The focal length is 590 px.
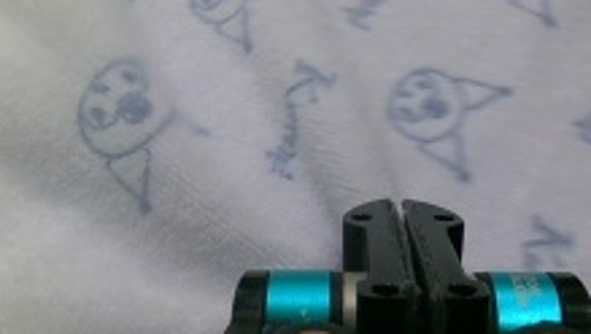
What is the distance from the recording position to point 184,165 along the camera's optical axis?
121mm

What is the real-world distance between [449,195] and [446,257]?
5.1 centimetres

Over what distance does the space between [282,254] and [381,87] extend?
2.44 inches

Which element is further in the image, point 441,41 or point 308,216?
point 441,41

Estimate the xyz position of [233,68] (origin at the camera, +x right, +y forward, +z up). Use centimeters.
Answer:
(-1.5, 14.7, 2.4)

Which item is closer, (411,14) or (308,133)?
(308,133)

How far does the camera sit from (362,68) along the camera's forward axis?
0.158 m

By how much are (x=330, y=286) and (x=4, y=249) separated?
0.183 feet

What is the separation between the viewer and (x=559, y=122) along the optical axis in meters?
0.149

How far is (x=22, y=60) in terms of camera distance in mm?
131

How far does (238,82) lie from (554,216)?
0.081m

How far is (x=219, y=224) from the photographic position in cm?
11.4

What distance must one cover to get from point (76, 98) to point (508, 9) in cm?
11.9

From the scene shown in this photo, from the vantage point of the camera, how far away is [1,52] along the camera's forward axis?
130mm

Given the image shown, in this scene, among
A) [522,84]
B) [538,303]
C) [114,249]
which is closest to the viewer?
[538,303]

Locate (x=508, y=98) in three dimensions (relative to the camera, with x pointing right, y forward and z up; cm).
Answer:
(5.7, 15.5, 1.8)

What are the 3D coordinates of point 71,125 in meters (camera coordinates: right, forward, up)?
(-0.044, 0.122, 0.008)

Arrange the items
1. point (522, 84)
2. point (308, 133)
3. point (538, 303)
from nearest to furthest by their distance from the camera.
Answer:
1. point (538, 303)
2. point (308, 133)
3. point (522, 84)

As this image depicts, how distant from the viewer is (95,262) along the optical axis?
0.102 metres

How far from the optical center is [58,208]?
11.0 cm

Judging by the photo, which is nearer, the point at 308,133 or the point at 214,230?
the point at 214,230

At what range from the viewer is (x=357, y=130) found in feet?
0.454
